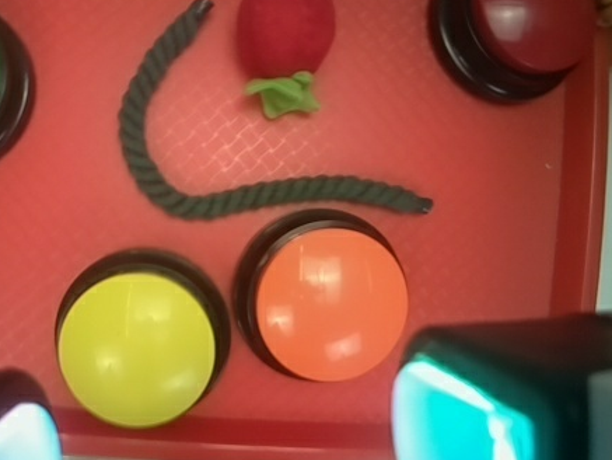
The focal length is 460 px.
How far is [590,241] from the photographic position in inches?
10.45

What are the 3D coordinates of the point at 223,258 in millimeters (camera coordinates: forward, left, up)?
(232, 41, -15)

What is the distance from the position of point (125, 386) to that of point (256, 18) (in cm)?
17.0

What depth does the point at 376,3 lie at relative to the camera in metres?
0.248

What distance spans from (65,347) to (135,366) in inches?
1.26

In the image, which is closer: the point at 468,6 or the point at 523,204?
the point at 468,6

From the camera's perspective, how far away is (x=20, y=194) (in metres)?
0.209

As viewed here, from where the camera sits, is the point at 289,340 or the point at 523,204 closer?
the point at 289,340

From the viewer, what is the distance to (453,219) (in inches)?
10.27

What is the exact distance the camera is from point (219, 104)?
9.04 inches

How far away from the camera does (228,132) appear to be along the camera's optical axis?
0.231m

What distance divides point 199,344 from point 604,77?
0.258 m

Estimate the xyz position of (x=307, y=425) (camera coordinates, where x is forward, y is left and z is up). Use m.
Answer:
(0.243, -0.002, -0.102)

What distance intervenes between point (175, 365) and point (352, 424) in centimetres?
10.7

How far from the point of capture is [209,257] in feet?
0.756

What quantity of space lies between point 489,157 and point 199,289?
0.564 feet

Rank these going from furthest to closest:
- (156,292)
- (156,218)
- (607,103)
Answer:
(607,103) > (156,218) > (156,292)

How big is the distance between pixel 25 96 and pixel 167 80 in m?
0.069

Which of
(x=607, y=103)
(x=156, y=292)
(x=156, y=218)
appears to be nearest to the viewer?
(x=156, y=292)

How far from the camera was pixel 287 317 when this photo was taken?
20.7 cm

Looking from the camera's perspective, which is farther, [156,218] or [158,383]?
[156,218]

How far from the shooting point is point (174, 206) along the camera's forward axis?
0.714 feet

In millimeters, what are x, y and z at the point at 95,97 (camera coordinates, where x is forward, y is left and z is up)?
(216, 103, 66)
